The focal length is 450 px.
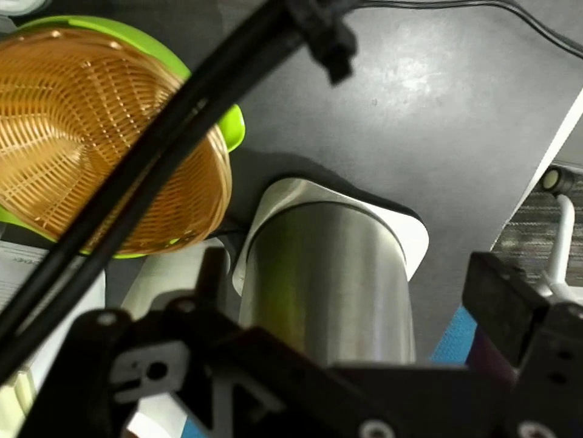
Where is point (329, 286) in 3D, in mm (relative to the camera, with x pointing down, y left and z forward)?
(51, -28, 339)

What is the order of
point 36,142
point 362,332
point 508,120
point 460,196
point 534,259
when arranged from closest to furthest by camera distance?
point 362,332 → point 36,142 → point 508,120 → point 460,196 → point 534,259

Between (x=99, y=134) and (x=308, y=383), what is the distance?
0.981 feet

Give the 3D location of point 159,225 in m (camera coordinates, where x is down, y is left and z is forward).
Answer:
(0.005, 0.098, 0.325)

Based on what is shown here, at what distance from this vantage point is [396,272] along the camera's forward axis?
1.236 ft

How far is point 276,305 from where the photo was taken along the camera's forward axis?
0.33 metres

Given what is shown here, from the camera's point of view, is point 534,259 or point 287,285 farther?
point 534,259

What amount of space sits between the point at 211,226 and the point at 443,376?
0.20 m

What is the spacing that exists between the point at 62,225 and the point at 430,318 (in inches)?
15.08

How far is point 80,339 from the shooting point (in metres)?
0.10

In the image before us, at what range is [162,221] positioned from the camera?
0.33 meters

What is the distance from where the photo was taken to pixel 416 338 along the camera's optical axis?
20.42 inches

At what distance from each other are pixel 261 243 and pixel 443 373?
0.32 metres

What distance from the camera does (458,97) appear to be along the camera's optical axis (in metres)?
0.36

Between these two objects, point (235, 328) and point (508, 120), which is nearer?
point (235, 328)

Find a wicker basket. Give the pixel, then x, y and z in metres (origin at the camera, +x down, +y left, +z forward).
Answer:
[54, 128], at (-0.072, 0.186, 0.342)

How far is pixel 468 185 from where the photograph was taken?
1.336ft

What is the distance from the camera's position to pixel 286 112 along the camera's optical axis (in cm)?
38.1
